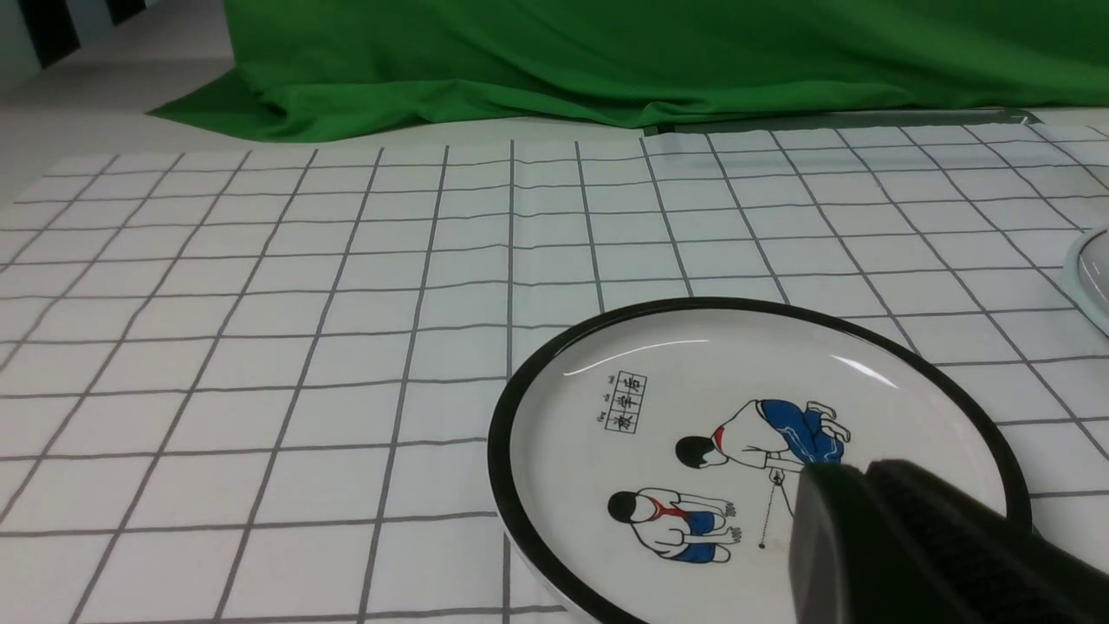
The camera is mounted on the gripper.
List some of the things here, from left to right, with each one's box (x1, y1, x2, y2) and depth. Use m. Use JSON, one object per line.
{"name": "green cloth", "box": [152, 0, 1109, 141], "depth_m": 0.598}
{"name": "white plate", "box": [489, 298, 1031, 624], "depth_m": 0.299}

